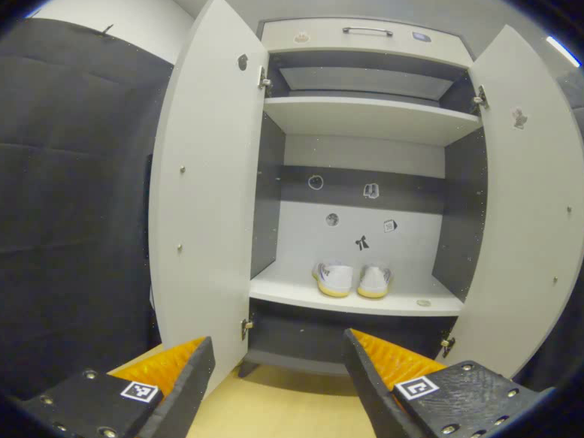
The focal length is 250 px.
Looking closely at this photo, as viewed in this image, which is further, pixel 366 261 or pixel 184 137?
pixel 366 261

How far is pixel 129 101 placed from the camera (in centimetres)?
77.1

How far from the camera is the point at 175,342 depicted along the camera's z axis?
0.837 ft

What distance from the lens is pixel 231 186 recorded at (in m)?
0.39

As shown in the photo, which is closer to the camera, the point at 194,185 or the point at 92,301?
the point at 194,185

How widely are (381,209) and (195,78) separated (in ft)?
2.11

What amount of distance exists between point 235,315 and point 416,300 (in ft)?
1.35

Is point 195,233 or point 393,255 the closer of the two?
point 195,233

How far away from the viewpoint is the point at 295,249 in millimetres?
788

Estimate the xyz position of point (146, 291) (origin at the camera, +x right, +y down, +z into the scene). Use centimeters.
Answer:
(-73.6, 42.6, 101.2)

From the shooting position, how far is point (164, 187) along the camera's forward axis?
0.23m

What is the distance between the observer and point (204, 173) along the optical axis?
302mm

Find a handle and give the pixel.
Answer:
(366, 31)

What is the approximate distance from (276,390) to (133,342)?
87.6 cm

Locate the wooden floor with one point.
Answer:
[284,425]

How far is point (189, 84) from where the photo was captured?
9.03 inches

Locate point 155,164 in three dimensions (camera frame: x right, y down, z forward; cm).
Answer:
(-14.3, -6.6, 21.8)

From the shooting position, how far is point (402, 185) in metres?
0.69

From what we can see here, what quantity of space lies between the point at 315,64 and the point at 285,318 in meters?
0.93
